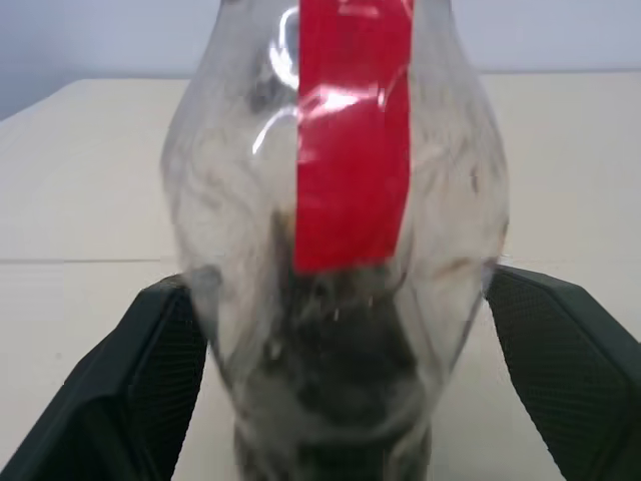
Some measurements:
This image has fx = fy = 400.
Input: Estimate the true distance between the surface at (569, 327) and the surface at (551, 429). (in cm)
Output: 1.9
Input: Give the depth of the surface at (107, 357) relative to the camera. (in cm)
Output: 6.1
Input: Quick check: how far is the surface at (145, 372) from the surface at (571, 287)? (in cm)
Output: 7.8
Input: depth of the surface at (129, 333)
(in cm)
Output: 6.6
